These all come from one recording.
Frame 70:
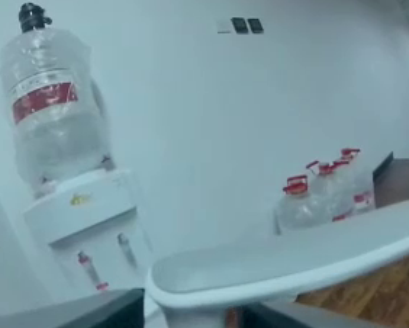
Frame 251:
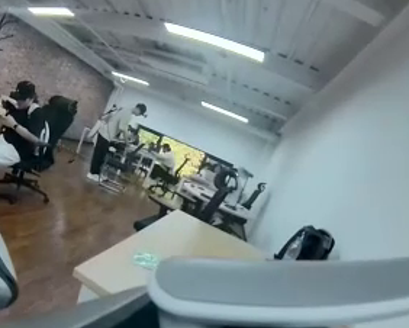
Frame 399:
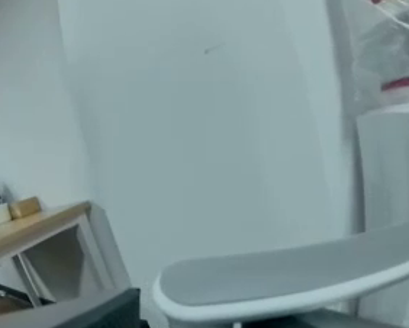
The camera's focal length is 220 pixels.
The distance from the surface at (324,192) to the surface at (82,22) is 70 cm.
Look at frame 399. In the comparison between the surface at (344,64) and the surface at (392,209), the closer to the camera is the surface at (392,209).
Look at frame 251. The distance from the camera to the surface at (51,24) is 392 cm.
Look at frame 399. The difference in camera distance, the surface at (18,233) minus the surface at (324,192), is 16 cm.
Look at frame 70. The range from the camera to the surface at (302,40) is 137 cm.
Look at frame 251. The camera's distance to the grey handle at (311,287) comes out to 6 cm.
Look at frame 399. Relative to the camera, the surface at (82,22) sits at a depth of 48 cm.
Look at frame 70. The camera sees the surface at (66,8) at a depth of 72 cm.
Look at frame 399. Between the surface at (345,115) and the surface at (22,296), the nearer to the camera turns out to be the surface at (345,115).
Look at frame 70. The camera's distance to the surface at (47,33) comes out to 50 cm.
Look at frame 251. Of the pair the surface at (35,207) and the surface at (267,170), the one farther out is the surface at (267,170).
